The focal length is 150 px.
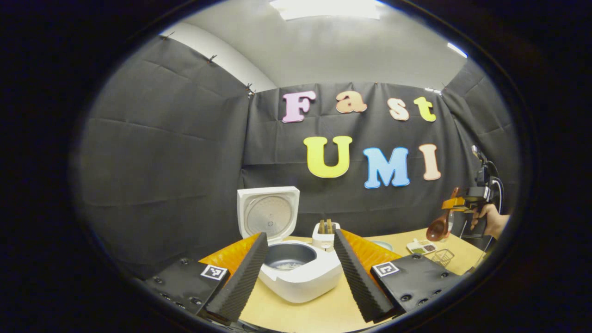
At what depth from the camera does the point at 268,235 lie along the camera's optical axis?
555mm

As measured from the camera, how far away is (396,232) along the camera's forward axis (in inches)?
32.78

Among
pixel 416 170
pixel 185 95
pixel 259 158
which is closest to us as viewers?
pixel 185 95

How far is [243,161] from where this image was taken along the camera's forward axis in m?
1.254

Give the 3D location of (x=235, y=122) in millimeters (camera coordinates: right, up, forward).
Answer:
(-546, 462, 1176)

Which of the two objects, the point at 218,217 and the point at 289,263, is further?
the point at 218,217

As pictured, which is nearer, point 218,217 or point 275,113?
point 218,217

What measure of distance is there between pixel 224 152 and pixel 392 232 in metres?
1.478

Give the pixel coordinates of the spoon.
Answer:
[439,226]

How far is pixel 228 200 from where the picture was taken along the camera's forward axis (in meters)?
1.039

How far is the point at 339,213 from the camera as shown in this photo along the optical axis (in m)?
0.984

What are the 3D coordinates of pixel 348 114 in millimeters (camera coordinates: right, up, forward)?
(415, 484, 1051)

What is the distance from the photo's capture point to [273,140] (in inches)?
47.45

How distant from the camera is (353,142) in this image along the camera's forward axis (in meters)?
1.020

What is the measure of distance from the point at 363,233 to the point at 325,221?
0.318 meters

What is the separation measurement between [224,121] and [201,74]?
50.6 centimetres

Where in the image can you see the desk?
(324, 314)

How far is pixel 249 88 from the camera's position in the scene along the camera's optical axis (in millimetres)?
1384

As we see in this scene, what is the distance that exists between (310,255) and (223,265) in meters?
0.569
